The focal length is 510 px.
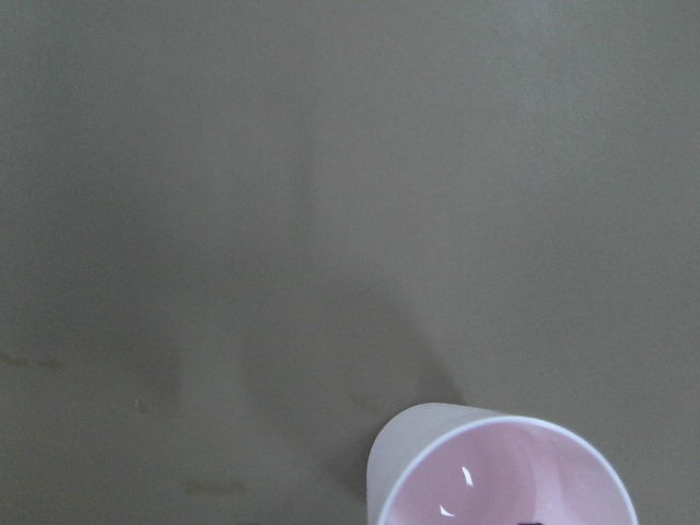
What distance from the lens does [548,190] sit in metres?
0.237

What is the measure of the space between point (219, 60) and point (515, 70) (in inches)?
5.39

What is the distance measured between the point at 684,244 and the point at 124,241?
0.841ft

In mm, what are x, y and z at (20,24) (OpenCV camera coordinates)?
(-142, -104, 217)

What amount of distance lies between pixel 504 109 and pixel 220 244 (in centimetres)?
14.4

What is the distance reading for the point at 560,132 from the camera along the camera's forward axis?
0.788 ft

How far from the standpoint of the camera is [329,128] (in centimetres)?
22.8

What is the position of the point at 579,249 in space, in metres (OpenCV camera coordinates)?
(0.106, -0.007, 0.236)

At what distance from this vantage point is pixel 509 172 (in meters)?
0.236

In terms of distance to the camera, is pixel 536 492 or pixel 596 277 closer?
pixel 536 492

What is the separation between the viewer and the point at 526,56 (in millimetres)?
242

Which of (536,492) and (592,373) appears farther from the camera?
(592,373)

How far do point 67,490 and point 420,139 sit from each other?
0.210 meters

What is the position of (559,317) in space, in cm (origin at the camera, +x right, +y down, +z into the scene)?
(9.5, 2.4, 23.3)

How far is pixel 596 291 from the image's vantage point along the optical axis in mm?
236

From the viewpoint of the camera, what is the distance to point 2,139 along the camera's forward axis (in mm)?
212

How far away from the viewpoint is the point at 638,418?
0.763ft

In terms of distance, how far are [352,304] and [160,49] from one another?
0.459ft

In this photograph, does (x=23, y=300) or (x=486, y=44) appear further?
(x=486, y=44)

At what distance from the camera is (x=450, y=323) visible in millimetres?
227

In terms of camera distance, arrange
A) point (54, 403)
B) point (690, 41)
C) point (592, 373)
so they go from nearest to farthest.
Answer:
1. point (54, 403)
2. point (592, 373)
3. point (690, 41)

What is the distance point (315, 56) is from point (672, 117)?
0.575 ft

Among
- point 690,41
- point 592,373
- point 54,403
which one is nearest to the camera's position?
point 54,403
